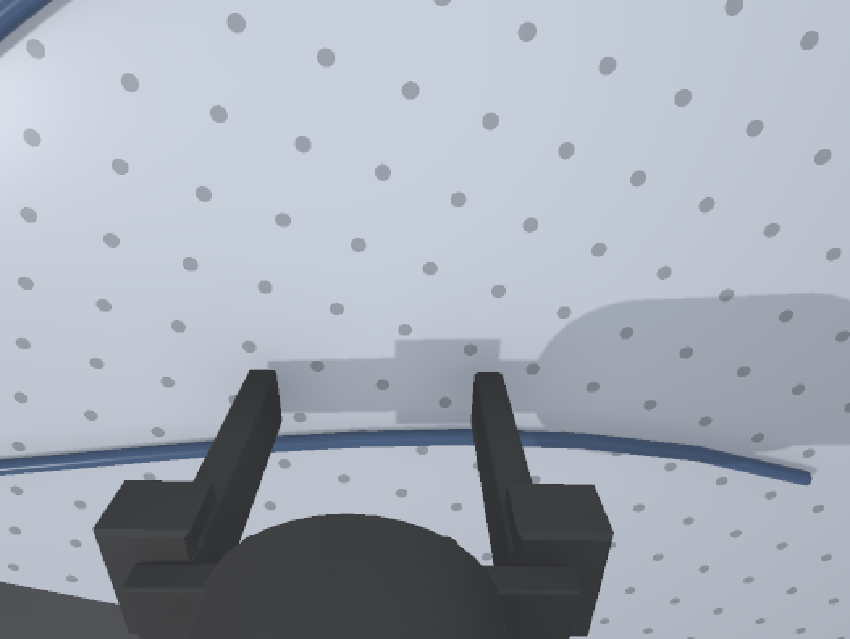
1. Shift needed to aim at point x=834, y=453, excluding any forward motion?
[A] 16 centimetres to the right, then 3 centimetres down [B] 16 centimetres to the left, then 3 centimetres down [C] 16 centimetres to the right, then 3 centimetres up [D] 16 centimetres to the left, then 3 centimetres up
A
